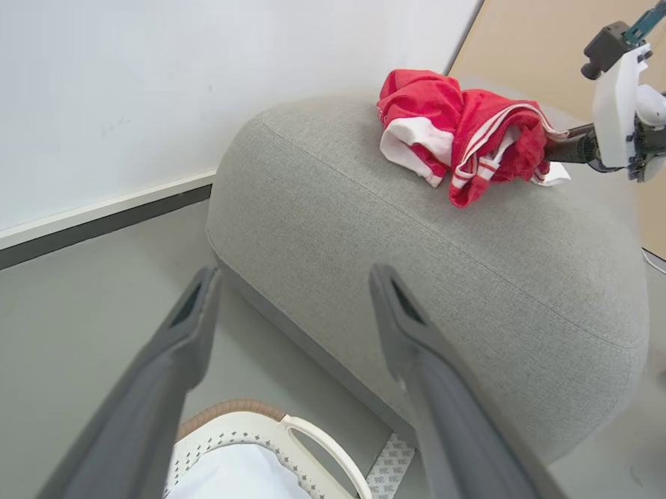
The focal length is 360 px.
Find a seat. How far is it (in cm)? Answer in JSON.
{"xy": [445, 261], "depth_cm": 37.6}
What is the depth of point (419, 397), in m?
0.07
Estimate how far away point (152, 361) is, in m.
0.08
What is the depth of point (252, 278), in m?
0.54
